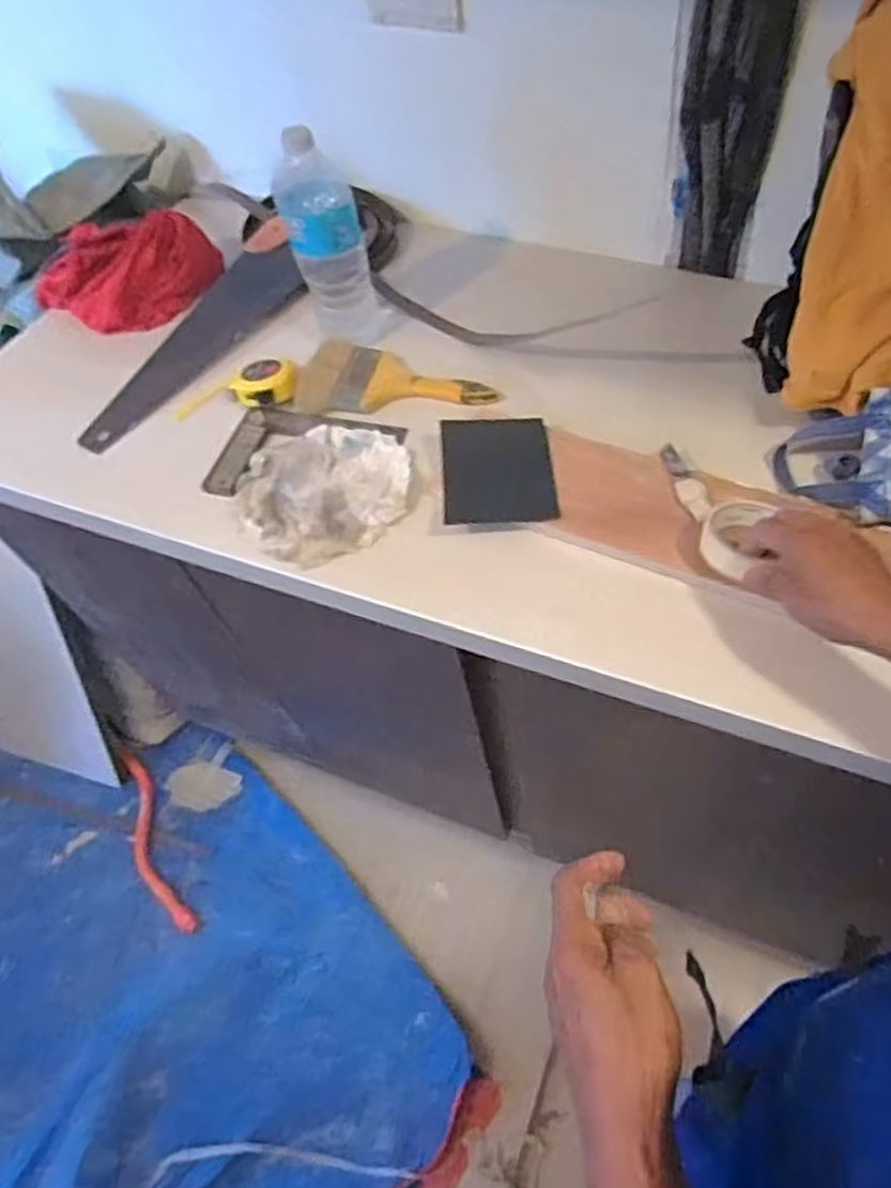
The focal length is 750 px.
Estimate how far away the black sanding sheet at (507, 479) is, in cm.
76.6
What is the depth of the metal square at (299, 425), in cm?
81.2
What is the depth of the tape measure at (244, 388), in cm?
85.4
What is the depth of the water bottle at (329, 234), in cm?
85.3
